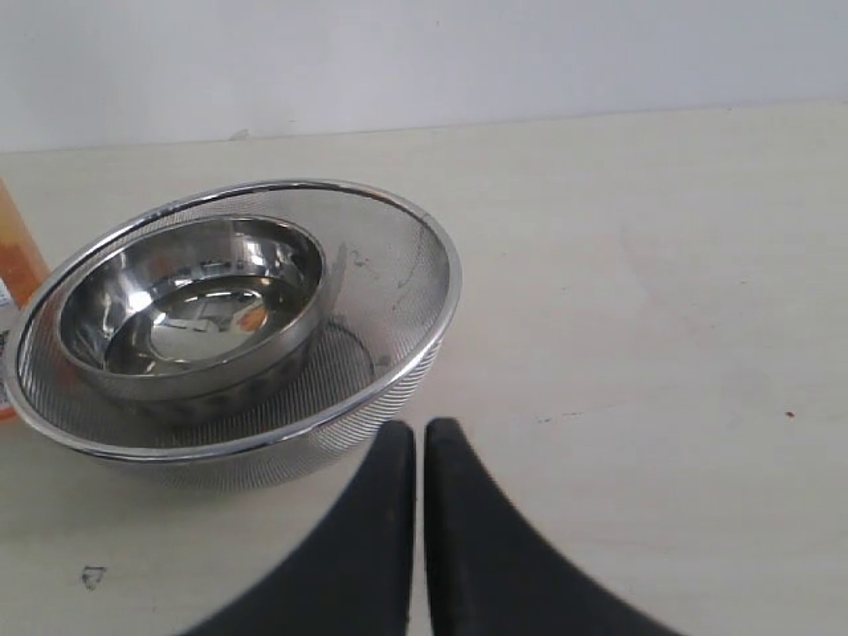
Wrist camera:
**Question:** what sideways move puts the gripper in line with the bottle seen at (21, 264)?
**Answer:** Left by 0.200m.

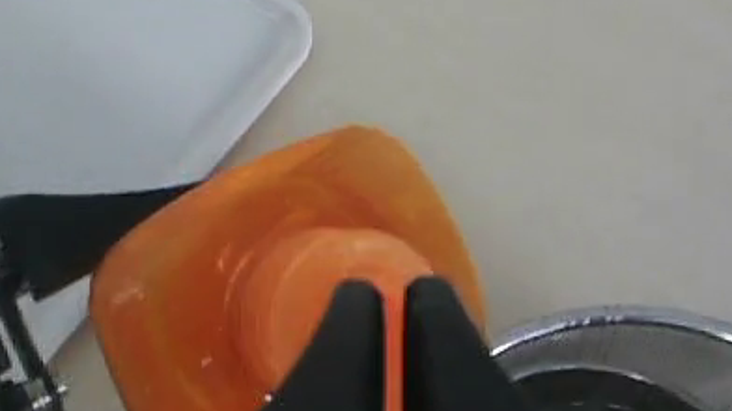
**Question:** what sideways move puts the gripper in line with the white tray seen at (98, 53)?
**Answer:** Left by 0.162m.

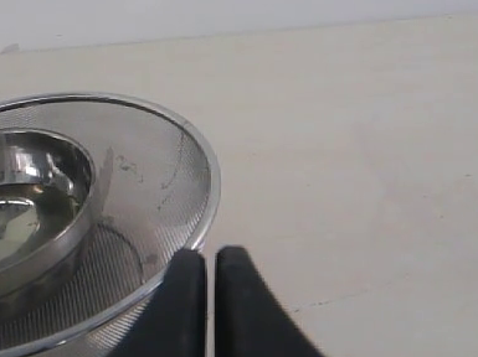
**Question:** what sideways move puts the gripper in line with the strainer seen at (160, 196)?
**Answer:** Left by 0.031m.

